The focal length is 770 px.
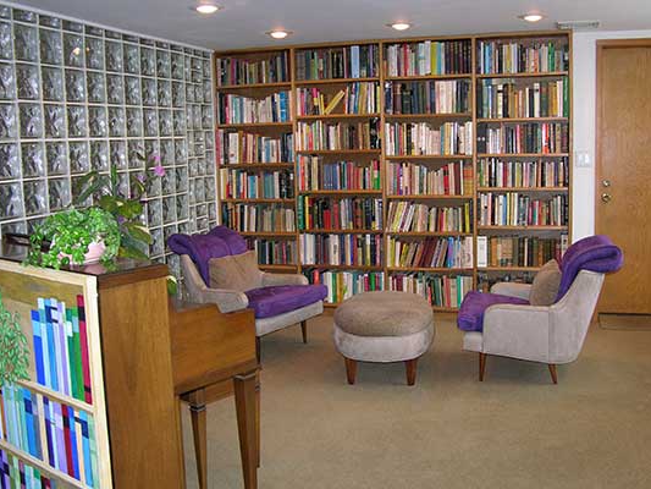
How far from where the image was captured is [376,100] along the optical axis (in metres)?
6.41

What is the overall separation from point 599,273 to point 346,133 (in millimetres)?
2764

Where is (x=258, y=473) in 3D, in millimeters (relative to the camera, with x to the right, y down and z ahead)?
(-308, 1049, 3521)

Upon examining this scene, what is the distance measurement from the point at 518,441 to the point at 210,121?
4.16m

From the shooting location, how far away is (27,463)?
9.00 ft

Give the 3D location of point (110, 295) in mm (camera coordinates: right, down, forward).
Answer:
(-625, 147, 2241)

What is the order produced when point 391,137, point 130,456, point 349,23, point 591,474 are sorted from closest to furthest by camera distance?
point 130,456 < point 591,474 < point 349,23 < point 391,137

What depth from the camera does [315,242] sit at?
673 centimetres

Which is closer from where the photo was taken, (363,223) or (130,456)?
(130,456)

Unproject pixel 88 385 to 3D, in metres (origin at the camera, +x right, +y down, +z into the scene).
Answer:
(-0.71, 0.42, 2.30)

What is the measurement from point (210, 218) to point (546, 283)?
10.5 ft

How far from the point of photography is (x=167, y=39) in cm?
599

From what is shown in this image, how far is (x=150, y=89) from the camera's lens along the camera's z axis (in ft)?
19.0

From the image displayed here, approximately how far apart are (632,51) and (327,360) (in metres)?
3.43

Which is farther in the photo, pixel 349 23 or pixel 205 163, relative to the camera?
pixel 205 163

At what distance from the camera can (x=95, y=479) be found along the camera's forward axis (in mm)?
2370

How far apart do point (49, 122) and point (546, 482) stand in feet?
11.6

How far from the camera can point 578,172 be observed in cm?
612

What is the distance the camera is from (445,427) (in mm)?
4010

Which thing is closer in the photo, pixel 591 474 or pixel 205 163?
pixel 591 474

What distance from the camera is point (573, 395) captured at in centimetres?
443

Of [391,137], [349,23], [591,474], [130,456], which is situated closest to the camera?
[130,456]

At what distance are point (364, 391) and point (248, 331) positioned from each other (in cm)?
173
